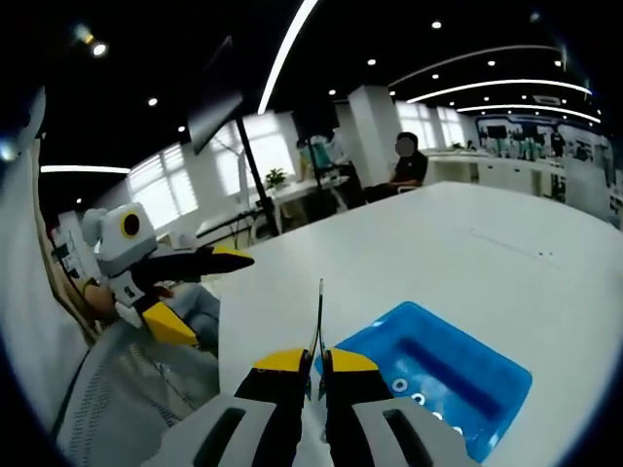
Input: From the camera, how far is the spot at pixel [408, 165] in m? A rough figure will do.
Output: Approx. 1.7 meters
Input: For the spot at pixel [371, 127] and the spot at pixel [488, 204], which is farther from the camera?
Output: The spot at pixel [371, 127]
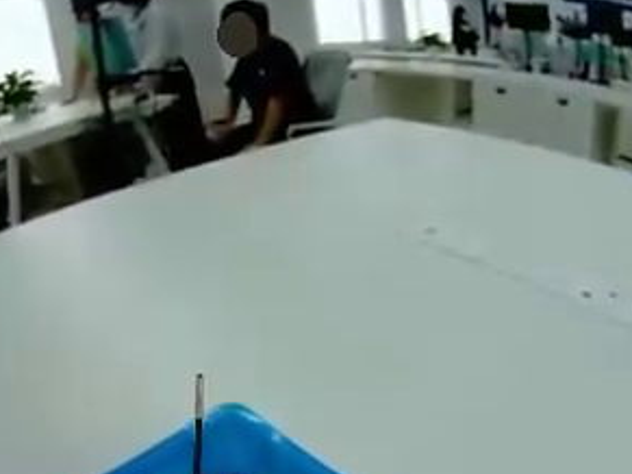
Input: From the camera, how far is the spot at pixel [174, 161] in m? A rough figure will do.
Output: Approx. 2.2 meters
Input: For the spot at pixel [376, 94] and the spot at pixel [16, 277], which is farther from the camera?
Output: The spot at pixel [376, 94]
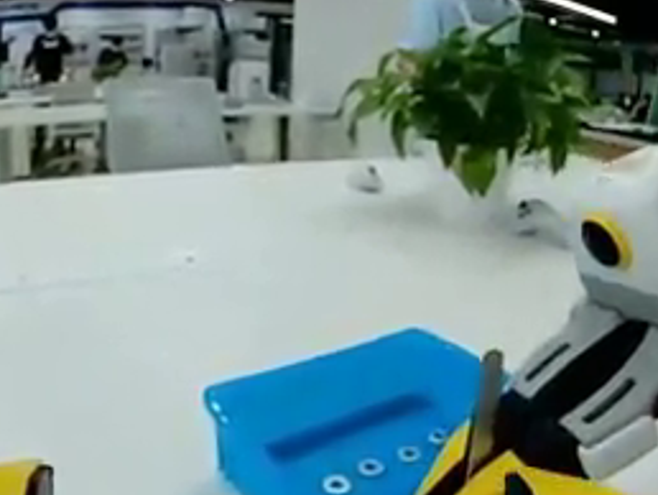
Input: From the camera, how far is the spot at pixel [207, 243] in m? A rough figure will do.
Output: Approx. 0.7 meters
